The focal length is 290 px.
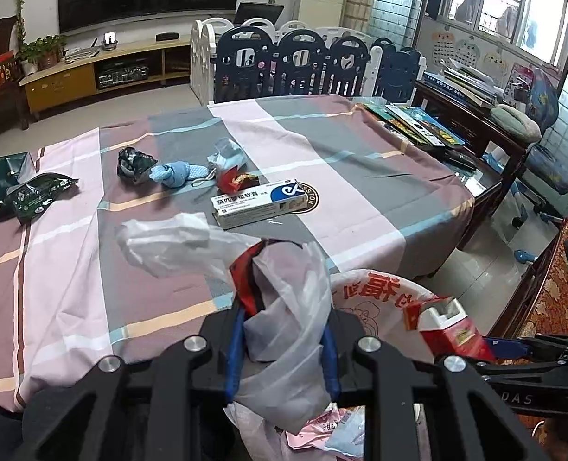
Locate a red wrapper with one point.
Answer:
(232, 179)

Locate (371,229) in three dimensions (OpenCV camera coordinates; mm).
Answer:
(129, -1, 407)

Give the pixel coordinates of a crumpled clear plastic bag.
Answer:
(278, 293)

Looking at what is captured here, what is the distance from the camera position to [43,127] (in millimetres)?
1472

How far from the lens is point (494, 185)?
23.92 inches

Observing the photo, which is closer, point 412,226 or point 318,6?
point 412,226

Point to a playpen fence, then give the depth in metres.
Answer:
[315, 61], 1.606 metres

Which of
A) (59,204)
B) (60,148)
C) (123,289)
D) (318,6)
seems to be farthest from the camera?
(318,6)

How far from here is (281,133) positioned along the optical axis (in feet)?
1.838

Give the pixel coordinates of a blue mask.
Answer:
[174,175]

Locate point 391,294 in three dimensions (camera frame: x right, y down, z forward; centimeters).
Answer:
(13.6, 8.2, 33.9)

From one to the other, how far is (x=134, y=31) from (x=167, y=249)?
2766mm

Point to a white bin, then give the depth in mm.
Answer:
[375,293], 343 mm

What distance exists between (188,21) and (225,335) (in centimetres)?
287.6

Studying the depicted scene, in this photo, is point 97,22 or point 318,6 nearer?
point 97,22

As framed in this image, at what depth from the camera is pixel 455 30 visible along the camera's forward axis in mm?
2463

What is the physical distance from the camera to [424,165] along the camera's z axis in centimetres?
57.0

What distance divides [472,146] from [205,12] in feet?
8.180

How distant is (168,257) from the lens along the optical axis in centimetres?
11.5

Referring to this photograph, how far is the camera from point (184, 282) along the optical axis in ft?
1.008

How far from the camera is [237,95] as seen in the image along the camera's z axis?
5.153 ft

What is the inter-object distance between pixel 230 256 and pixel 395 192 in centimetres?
43.9
